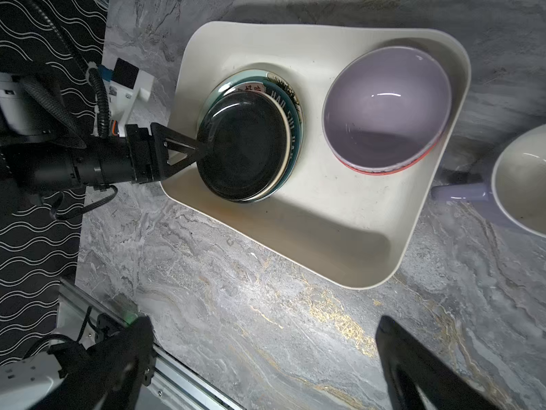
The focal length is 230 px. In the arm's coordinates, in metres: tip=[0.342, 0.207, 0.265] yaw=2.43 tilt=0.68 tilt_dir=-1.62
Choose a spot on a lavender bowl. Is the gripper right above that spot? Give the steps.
Lavender bowl: pixel (387, 110)
Where the gripper would land: (342, 247)
Gap right in the picture ≈ 0.058 m
Gap up in the picture ≈ 0.156 m
Picture right, in the arm's axes = (cos(yaw), sin(yaw)) = (cos(2.43), sin(2.43)) = (-0.757, 0.653)
Picture up, in the arm's axes = (-sin(yaw), cos(yaw)) = (-0.653, -0.757)
Move = gap right × picture right + gap up × picture up = 0.058 × (-0.757, 0.653) + 0.156 × (-0.653, -0.757) = (-0.146, -0.080) m
New position = tip + move = (0.342, 0.207) + (-0.146, -0.080) = (0.196, 0.127) m
Distance to move = √((-0.146)² + (-0.080)²) = 0.166 m
Lined up (within 0.02 m)? 0.166 ≥ 0.02, so no
